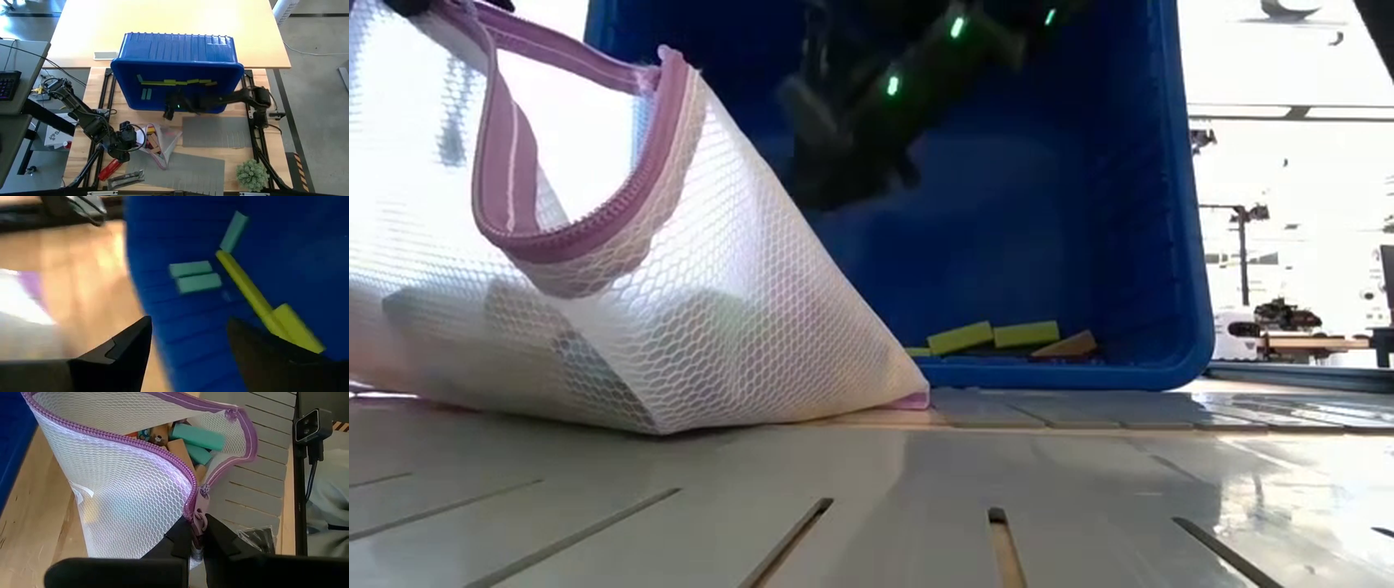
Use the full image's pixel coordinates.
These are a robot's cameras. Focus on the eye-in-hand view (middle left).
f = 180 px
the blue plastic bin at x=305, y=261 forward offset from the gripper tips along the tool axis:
14 centimeters
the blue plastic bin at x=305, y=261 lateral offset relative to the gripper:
16 centimeters to the right
